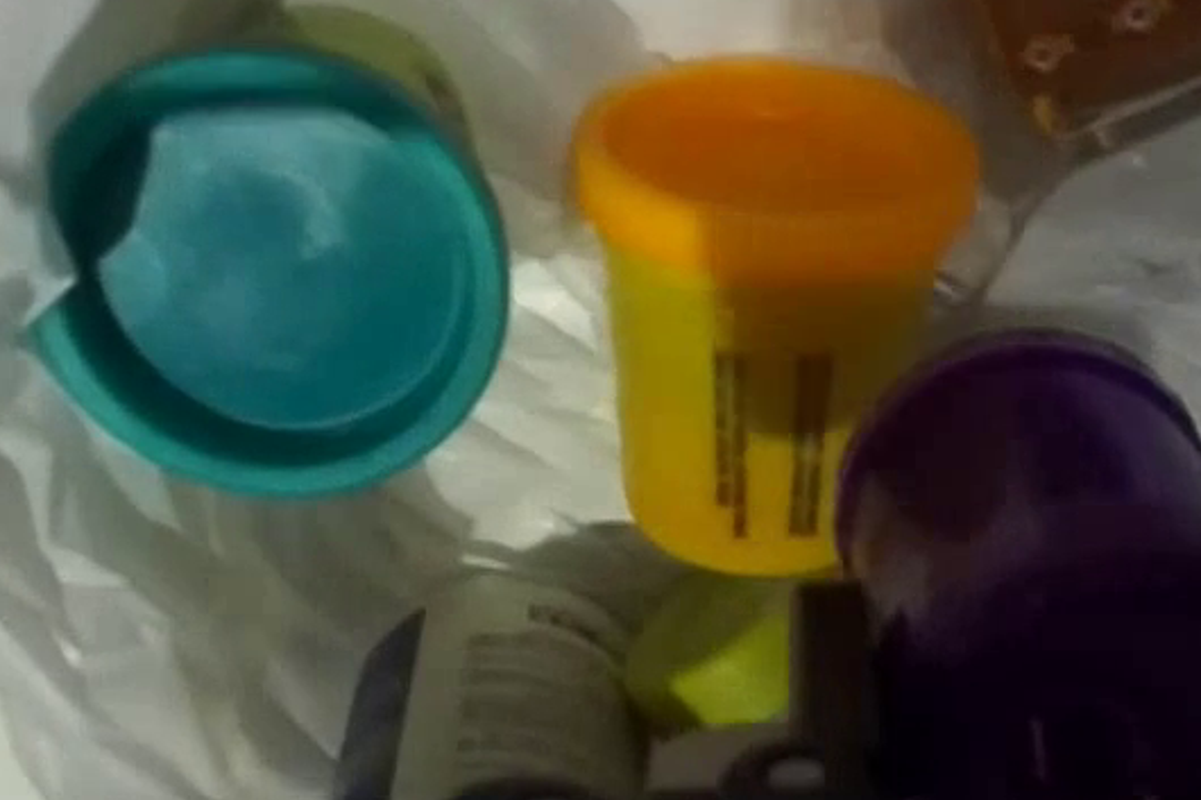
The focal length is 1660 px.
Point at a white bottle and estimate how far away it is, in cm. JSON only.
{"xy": [508, 681], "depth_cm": 22.4}
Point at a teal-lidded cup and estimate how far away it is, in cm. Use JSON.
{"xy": [266, 273], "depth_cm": 18.0}
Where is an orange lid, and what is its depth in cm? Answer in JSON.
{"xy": [778, 175], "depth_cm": 19.6}
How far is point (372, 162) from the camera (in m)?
0.176
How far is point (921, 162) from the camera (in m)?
0.202
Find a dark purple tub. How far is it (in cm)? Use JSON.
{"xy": [1077, 542], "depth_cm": 14.5}
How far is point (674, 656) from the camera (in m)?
0.233
